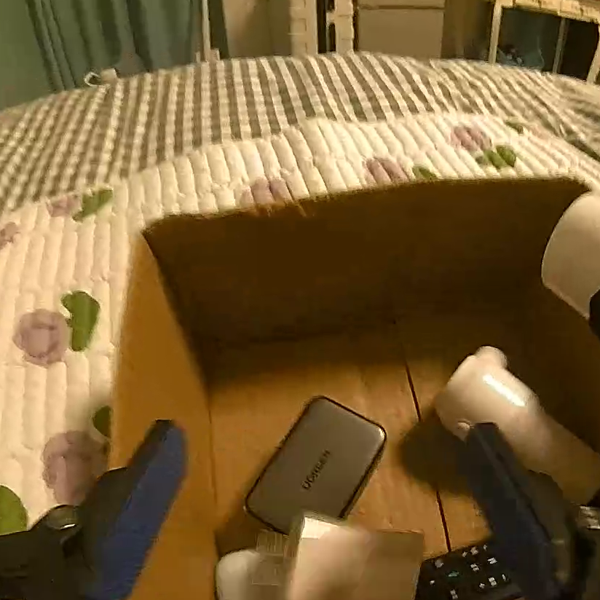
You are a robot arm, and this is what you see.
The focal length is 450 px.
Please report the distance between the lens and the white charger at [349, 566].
about 152 mm
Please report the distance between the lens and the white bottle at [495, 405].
about 201 mm
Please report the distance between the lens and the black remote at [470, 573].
about 176 mm
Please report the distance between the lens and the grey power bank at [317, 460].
about 194 mm
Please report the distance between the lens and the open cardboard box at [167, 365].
about 185 mm
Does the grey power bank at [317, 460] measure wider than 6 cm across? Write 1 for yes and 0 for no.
0
